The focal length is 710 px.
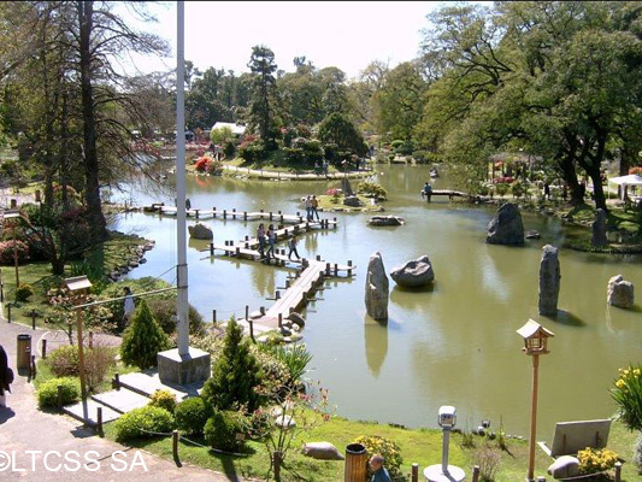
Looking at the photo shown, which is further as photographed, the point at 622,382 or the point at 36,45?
the point at 36,45

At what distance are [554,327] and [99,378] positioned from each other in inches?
497

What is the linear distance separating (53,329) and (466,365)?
10115 millimetres

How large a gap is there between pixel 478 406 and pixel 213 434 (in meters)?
6.17

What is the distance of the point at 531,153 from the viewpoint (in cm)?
3759

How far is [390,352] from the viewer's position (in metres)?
18.3

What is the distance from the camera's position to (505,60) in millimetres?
40755

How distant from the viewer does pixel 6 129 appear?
2776 centimetres

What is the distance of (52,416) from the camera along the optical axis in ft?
40.2

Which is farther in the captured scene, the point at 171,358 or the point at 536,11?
the point at 536,11

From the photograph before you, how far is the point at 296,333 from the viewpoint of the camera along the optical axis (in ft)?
63.0

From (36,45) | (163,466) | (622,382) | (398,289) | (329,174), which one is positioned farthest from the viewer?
(329,174)

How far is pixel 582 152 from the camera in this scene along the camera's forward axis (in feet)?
121

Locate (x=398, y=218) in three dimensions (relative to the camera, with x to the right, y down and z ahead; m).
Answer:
(4.02, -1.16, 37.24)

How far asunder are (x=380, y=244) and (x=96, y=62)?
45.7 feet

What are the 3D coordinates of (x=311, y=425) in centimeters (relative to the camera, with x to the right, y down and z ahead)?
(-15, 281, 1086)

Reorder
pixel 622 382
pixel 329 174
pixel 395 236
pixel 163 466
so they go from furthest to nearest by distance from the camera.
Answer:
pixel 329 174 → pixel 395 236 → pixel 622 382 → pixel 163 466

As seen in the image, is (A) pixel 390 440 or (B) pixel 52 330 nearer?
(A) pixel 390 440

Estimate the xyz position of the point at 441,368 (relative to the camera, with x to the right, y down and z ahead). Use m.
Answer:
(2.89, 3.05, 17.11)

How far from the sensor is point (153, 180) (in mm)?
28694

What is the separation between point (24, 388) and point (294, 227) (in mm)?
21244

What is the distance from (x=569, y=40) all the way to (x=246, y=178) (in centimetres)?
3204

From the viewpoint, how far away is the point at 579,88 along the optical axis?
3285 centimetres
